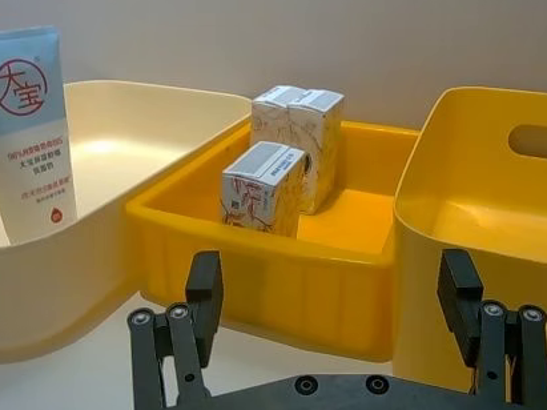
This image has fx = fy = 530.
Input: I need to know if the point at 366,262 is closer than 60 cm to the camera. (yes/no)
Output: Yes
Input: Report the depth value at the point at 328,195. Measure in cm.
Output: Roughly 50.8 cm
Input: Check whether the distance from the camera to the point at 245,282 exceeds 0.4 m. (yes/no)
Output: No
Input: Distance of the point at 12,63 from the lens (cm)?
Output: Roughly 34.6 cm
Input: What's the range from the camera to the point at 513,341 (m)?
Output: Roughly 0.146 m
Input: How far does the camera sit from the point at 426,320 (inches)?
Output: Roughly 9.7 in
